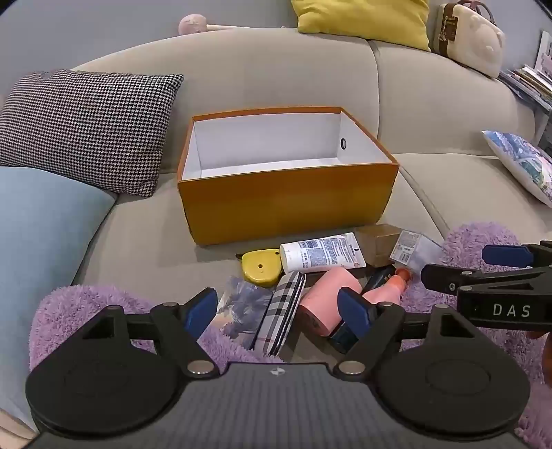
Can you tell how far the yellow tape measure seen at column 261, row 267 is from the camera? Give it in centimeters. Maybe 32.5 cm.
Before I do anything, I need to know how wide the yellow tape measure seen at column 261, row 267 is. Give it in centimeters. Best guess: 4.9 cm.
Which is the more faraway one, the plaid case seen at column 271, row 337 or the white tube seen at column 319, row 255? The white tube.
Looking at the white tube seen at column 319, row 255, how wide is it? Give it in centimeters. The white tube seen at column 319, row 255: about 4.2 cm.
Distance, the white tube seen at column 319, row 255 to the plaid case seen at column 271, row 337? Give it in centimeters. Estimated: 12.3 cm.
